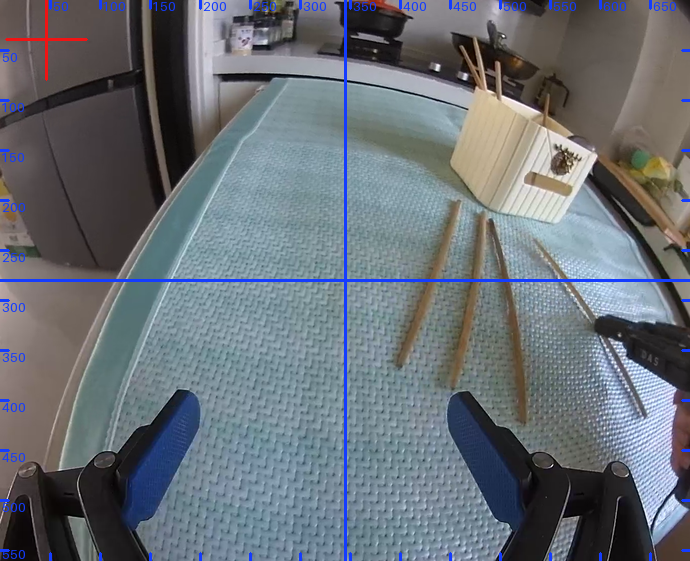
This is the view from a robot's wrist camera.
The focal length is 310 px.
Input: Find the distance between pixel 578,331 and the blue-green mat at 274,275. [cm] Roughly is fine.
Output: I'd say 28 centimeters.
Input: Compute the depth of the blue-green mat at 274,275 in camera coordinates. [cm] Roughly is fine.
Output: Close to 23 centimeters.
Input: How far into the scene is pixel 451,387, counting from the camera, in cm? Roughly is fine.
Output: Maybe 19 centimeters.
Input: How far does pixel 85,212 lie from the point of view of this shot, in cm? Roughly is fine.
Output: Maybe 84 centimeters.
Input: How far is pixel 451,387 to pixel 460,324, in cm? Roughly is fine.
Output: The distance is about 5 centimeters.
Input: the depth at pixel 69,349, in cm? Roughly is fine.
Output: 82 centimeters or so.
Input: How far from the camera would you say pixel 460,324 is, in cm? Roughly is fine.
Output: Somewhere near 22 centimeters.
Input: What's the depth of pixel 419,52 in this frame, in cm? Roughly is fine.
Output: The depth is 103 centimeters.
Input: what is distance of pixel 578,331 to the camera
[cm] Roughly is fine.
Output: Its depth is about 24 centimeters.
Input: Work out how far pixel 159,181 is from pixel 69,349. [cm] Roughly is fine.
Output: Just about 73 centimeters.
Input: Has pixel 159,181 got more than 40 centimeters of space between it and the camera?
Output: Yes
